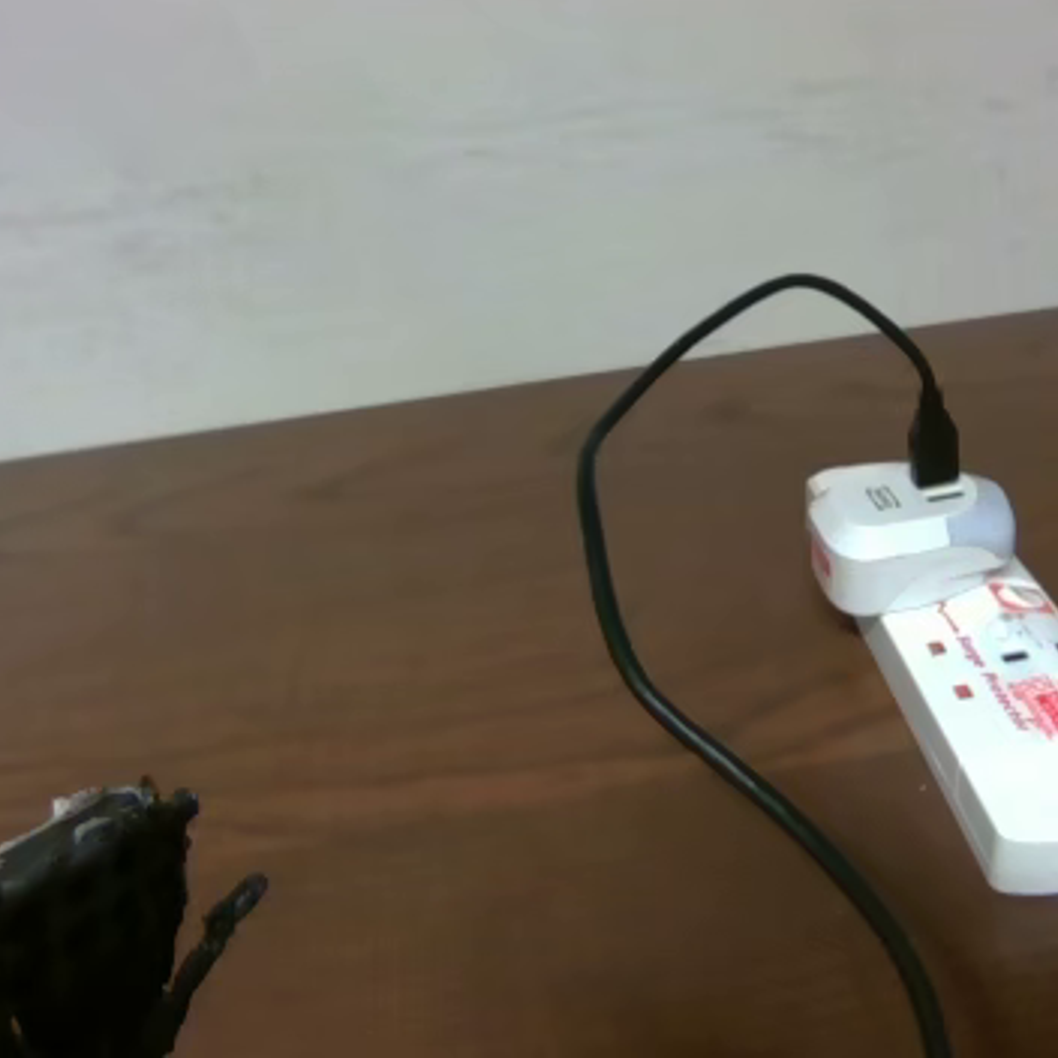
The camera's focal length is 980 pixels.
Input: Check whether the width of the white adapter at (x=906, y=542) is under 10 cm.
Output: Yes
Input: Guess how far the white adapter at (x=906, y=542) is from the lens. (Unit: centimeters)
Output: Close to 33.8 cm.
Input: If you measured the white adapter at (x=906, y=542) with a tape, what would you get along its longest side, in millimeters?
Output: Around 71 mm, longest side.
